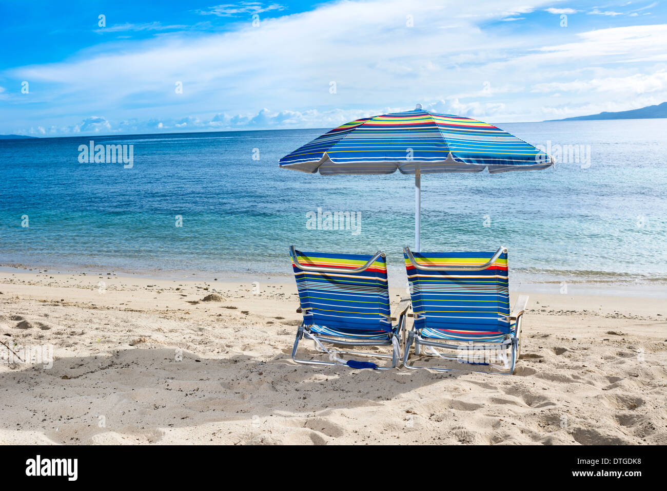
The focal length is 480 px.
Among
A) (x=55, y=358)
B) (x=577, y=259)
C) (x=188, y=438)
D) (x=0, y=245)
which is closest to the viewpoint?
(x=188, y=438)

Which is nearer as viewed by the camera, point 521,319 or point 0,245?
point 521,319

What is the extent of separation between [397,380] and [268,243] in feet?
31.5

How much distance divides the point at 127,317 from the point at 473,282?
4.32 metres

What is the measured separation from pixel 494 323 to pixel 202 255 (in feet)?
30.0

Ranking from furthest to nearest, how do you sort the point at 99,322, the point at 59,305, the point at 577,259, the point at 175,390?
the point at 577,259 > the point at 59,305 > the point at 99,322 > the point at 175,390

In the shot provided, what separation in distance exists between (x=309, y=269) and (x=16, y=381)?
2.50 m

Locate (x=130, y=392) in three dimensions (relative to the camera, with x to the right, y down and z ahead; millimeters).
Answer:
(-1507, 1089, 3588)

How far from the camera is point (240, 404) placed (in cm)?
347

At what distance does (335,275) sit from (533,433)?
198cm

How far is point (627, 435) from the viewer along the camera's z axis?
282 cm

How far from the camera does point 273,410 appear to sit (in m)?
3.37

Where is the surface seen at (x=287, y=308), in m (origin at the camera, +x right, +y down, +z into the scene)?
(-0.69, 0.93, 7.16)

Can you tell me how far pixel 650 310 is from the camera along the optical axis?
279 inches

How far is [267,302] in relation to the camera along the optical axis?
7.60m

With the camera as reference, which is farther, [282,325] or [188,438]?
[282,325]

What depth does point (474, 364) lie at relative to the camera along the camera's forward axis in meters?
4.42

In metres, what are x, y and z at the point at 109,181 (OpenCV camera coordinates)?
(-15.01, -4.27, 32.38)

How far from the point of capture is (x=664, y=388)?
359cm

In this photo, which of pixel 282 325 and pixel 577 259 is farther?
pixel 577 259

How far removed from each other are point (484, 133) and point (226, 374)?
3158mm

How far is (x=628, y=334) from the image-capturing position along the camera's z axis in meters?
5.72

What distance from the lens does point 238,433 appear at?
2943mm
